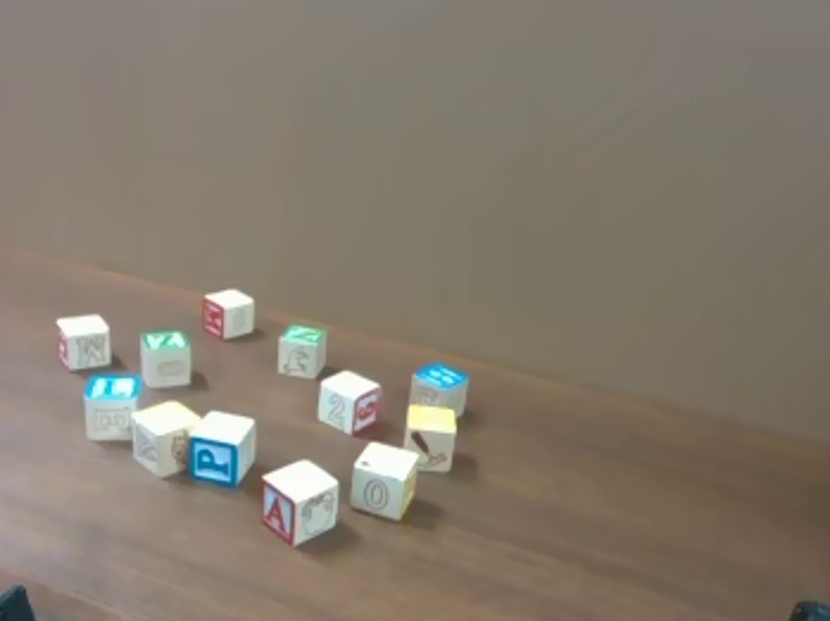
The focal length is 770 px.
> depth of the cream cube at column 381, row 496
Maybe 428 millimetres.
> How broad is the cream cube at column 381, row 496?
Maybe 35 millimetres.
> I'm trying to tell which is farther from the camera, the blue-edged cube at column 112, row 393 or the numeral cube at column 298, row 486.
It would be the blue-edged cube.
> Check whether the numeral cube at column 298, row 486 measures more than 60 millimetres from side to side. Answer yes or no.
No
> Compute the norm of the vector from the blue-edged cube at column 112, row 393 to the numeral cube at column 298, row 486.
Estimated: 146 millimetres.
